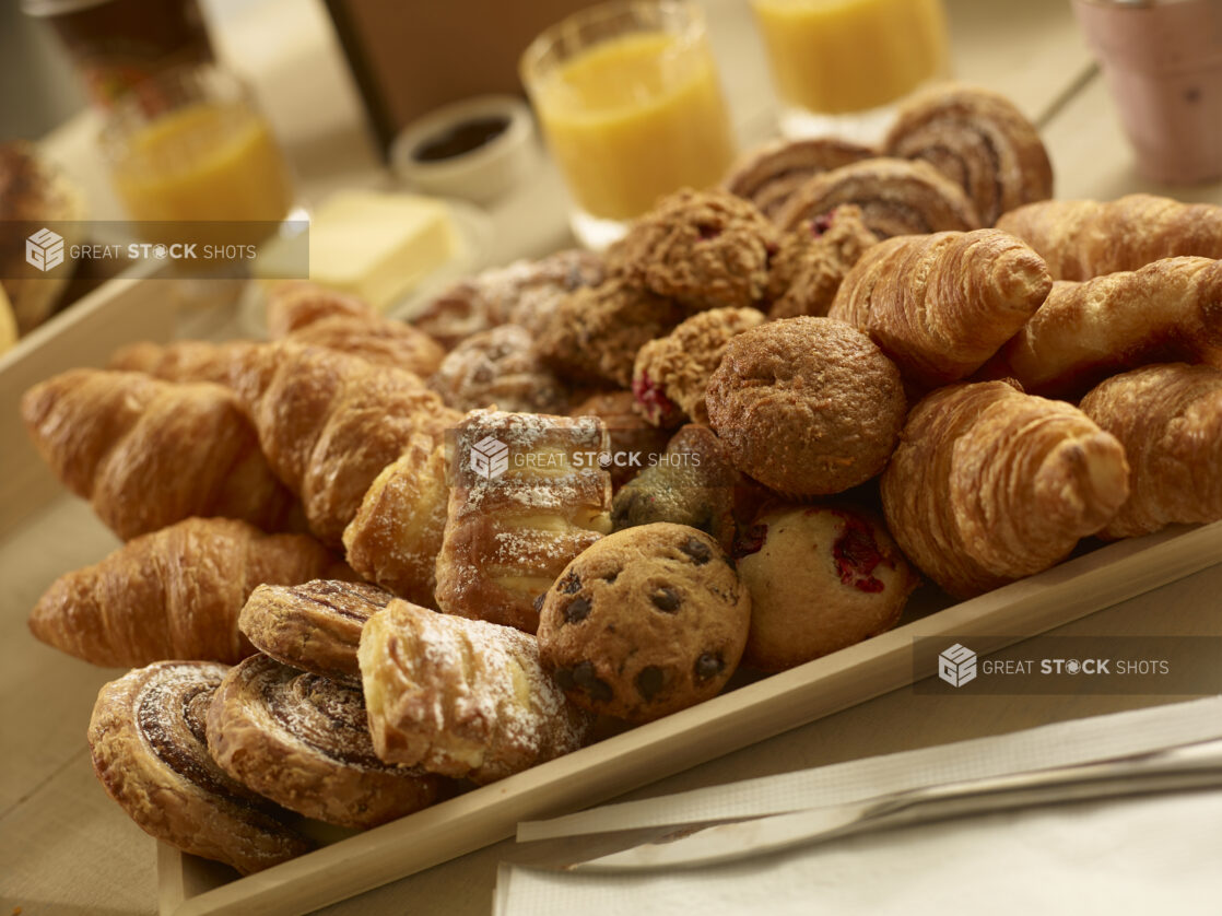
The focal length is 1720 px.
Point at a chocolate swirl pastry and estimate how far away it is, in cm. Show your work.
Location: (308, 747)
Opposite edges: (218, 690), (418, 810)
Span in the image = √((418 - 218)² + (810 - 690)²) = 233 px
Actual span ≈ 6.4 cm
Depth = focal length · actual span / span in the image = 1720 · 6.4 / 233 = 47.2 cm
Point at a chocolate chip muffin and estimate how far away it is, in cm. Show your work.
Location: (644, 623)
Opposite edges: (544, 667), (737, 576)
Span in the image = √((737 - 544)² + (667 - 576)²) = 213 px
Actual span ≈ 5.9 cm
Depth = focal length · actual span / span in the image = 1720 · 5.9 / 213 = 47.6 cm
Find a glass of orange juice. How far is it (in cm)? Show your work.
Location: (195, 150)
Opposite edges: (112, 114), (292, 195)
Span in the image = √((292 - 112)² + (195 - 114)²) = 197 px
Actual span ≈ 9.8 cm
Depth = focal length · actual span / span in the image = 1720 · 9.8 / 197 = 85.6 cm
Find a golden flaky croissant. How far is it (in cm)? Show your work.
Location: (174, 594)
Opposite edges: (32, 631), (328, 552)
Span in the image = √((328 - 32)² + (631 - 552)²) = 306 px
Actual span ≈ 9.9 cm
Depth = focal length · actual span / span in the image = 1720 · 9.9 / 306 = 55.6 cm
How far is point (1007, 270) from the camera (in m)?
0.47
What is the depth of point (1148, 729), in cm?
43.3
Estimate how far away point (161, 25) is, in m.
0.90
